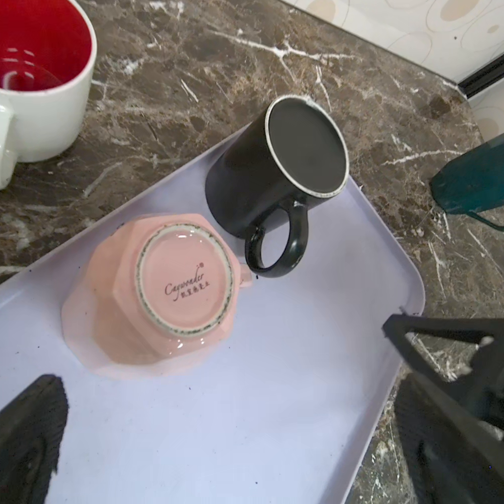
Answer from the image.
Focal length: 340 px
Hey, quick one: is the pink mug near (x=151, y=303) or the handle near (x=281, y=268) closer to the gripper's fingertips? Answer: The pink mug.
If the goal is alignment with the black mug near (x=281, y=167), is the correct sideways move for the gripper right or left? Answer: Right.
If the robot picked up the handle near (x=281, y=268), which way would it have to carry it in the image to reach the black mug near (x=281, y=167), down or up? Answer: Up.
Is the black mug near (x=281, y=167) supposed to come closer to the camera or go farther from the camera to get to the pink mug near (x=151, y=303)? Answer: Closer.
